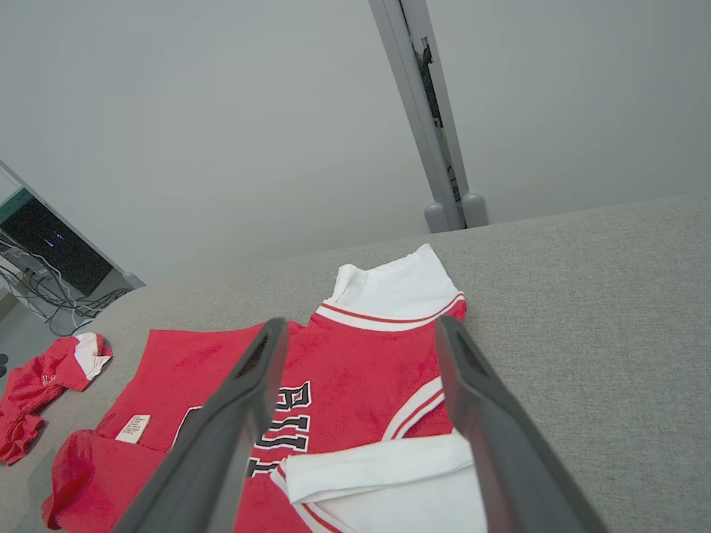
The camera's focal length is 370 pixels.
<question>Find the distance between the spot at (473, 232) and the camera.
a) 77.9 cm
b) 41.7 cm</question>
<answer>b</answer>
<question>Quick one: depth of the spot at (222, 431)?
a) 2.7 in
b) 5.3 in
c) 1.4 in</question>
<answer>a</answer>
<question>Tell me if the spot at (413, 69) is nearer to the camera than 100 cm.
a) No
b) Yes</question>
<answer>b</answer>
